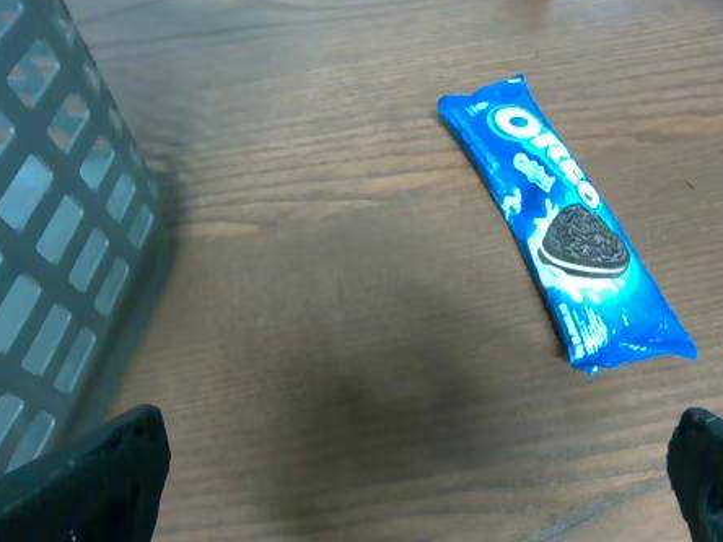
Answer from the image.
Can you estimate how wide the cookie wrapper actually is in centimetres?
4.9 cm
